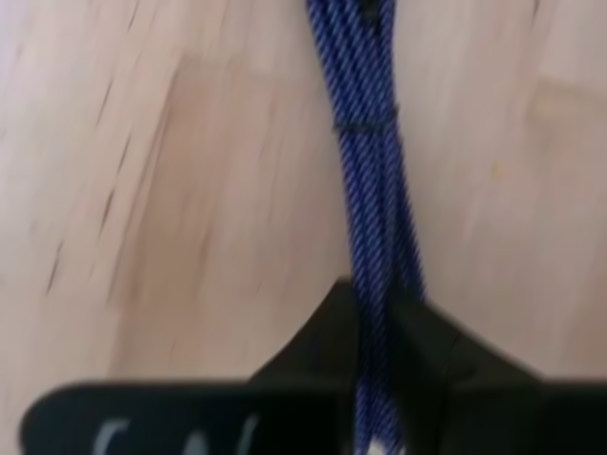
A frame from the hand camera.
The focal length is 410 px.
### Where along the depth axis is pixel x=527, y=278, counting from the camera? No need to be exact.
About 4 inches

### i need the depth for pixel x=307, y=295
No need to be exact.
About 4 inches

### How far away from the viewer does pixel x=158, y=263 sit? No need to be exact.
About 4 inches

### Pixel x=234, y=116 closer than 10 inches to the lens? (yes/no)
Yes

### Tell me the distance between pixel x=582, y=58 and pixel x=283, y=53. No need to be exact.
About 3 inches

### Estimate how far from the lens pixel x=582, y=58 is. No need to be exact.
About 4 inches

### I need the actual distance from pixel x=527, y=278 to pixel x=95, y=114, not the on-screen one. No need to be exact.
About 5 inches

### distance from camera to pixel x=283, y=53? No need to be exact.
About 4 inches

